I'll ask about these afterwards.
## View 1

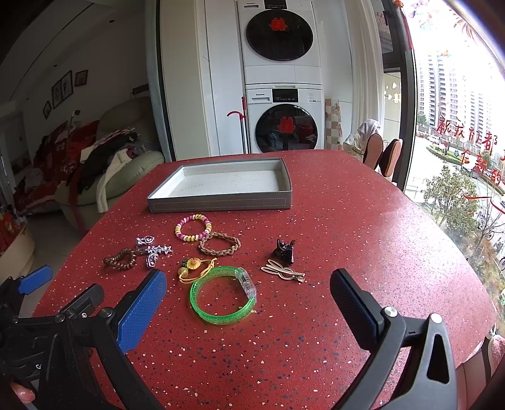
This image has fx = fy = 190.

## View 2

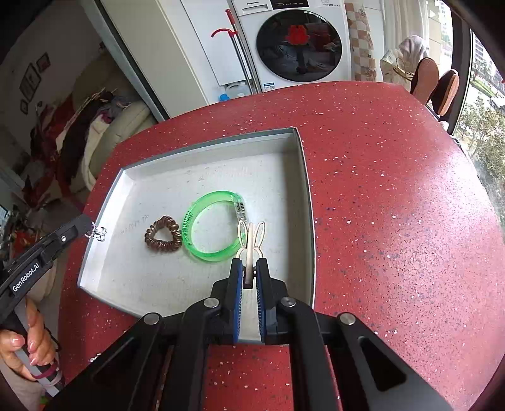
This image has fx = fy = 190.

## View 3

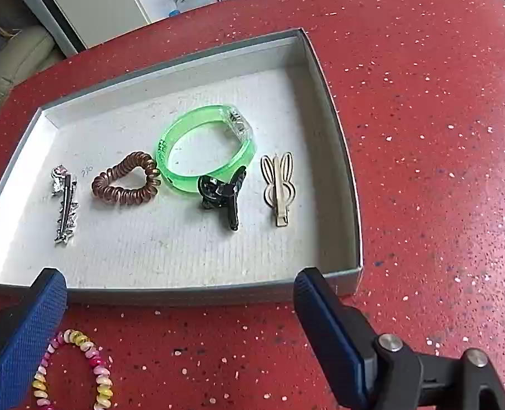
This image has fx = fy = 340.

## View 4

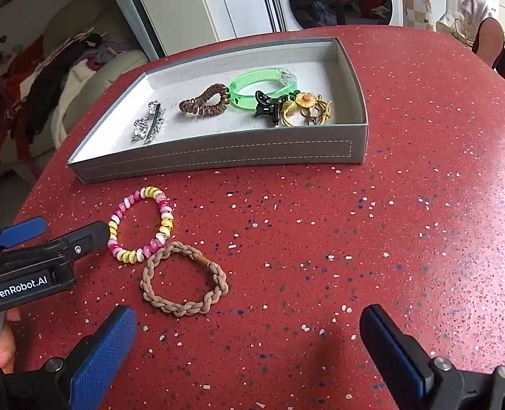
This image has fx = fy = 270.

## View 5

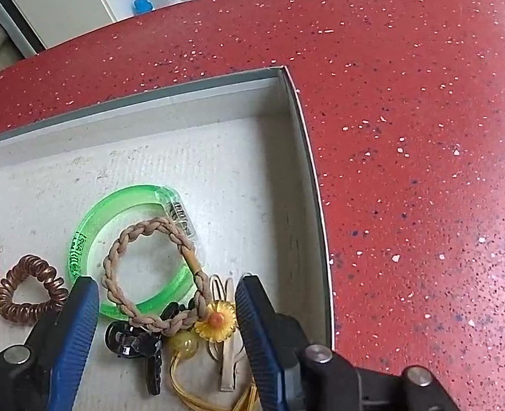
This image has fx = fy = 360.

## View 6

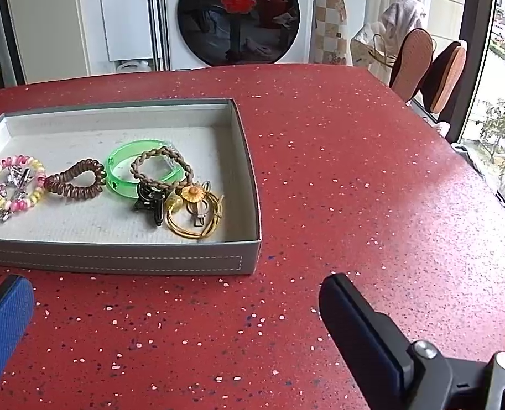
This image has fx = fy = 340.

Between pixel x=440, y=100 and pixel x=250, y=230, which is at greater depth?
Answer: The more distant is pixel x=440, y=100.
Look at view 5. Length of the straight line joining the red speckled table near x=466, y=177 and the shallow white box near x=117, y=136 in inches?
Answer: Estimated: 9 inches.
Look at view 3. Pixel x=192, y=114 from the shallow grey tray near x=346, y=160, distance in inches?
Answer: roughly 5 inches
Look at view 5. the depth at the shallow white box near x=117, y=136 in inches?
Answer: About 9 inches.
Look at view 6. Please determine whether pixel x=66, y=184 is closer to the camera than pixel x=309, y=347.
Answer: no
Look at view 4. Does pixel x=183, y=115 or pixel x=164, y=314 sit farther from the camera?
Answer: Pixel x=183, y=115 is more distant.
